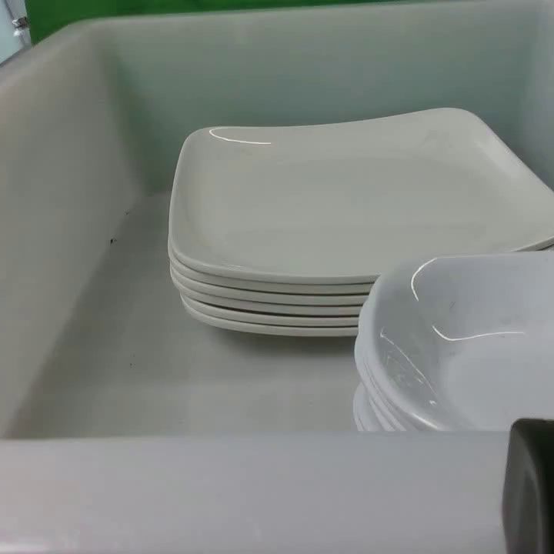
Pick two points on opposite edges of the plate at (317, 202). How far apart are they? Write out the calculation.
Real size ≈ 23.1 cm
Opposite edges: (170, 215), (544, 184)
Size in the image = √((544 − 170)² + (215 − 184)²) = 375 px
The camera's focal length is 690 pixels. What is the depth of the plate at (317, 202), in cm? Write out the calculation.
Depth = focal length × real size / size in the image = 690 × 23.1 / 375 = 42.5 cm
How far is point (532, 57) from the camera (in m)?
0.545
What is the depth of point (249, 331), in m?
0.382
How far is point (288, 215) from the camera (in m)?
0.440
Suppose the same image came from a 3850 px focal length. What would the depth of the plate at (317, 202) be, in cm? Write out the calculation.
Depth = focal length × real size / size in the image = 3850 × 23.1 / 375 = 237.2 cm
